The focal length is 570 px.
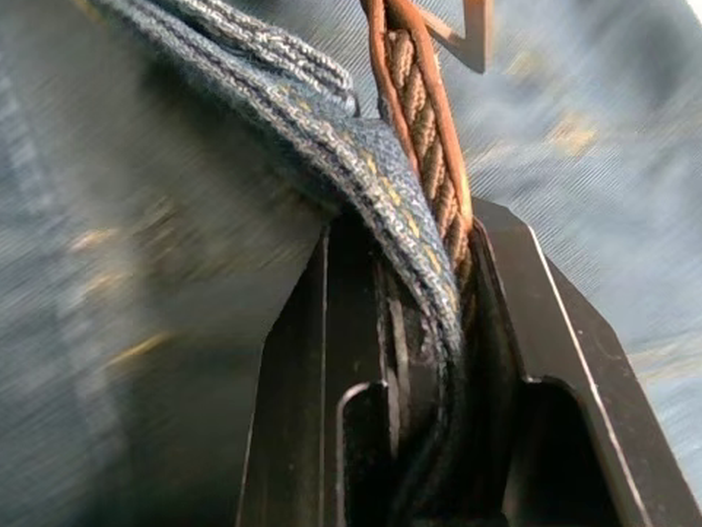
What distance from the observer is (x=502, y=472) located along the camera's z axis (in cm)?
6.4

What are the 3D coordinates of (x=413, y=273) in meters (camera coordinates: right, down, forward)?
(0.007, 0.001, 0.066)

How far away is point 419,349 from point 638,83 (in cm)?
19.4

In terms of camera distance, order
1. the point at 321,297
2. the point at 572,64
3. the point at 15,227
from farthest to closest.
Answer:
the point at 572,64 → the point at 15,227 → the point at 321,297

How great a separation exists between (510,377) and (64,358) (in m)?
0.08

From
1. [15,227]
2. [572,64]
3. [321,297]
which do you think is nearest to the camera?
[321,297]

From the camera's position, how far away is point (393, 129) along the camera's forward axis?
0.252ft

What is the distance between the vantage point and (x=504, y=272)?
6.6 centimetres

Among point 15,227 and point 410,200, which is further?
point 15,227

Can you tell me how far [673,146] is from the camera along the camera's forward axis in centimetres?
20.7

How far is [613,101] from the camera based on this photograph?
20.2cm

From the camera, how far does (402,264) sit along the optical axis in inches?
2.61

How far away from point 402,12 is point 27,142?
3.18 inches

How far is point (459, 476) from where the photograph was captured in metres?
0.07

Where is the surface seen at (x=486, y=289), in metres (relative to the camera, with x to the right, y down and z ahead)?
(0.016, 0.003, 0.065)

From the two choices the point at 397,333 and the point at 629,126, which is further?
the point at 629,126

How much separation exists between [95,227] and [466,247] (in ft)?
0.25

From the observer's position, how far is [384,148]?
0.07 m

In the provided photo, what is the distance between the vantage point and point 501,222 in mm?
74

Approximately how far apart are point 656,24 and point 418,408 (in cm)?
23.3

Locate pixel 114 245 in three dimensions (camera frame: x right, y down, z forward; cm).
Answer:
(-4.6, -0.3, 11.2)

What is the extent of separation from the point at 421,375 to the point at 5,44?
4.43 inches

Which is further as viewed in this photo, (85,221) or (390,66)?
(85,221)
